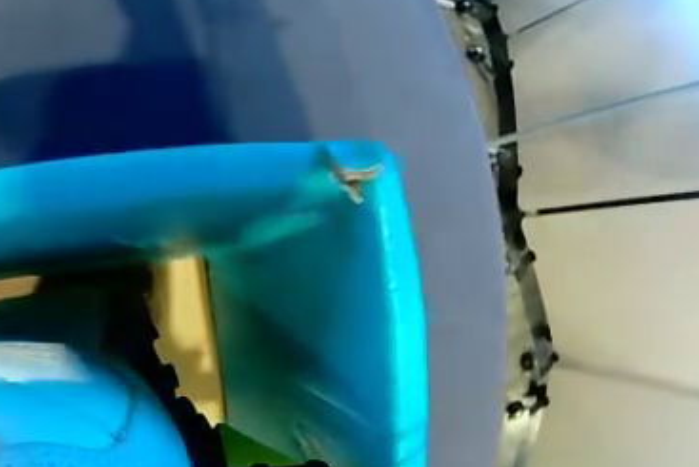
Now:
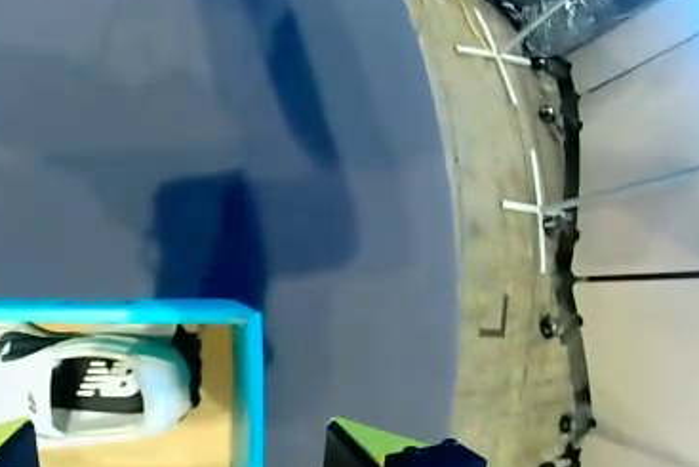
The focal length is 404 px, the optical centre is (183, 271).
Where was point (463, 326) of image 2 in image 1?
hidden
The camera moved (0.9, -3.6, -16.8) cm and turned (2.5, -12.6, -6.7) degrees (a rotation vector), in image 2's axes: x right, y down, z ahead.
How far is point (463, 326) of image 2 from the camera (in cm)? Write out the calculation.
In image 1: hidden, so can't triangulate
Depth ≈ 108.9 cm
